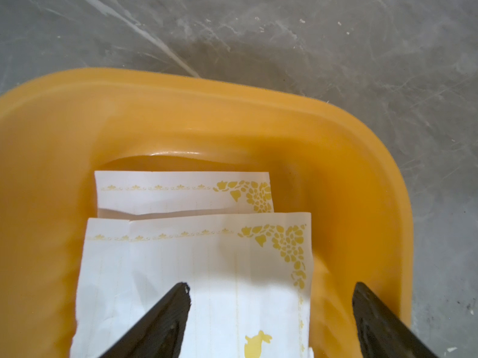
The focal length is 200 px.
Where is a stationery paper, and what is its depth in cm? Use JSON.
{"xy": [242, 257], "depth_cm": 11.9}
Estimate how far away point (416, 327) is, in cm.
15.7
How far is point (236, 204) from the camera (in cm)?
12.5
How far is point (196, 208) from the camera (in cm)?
12.1
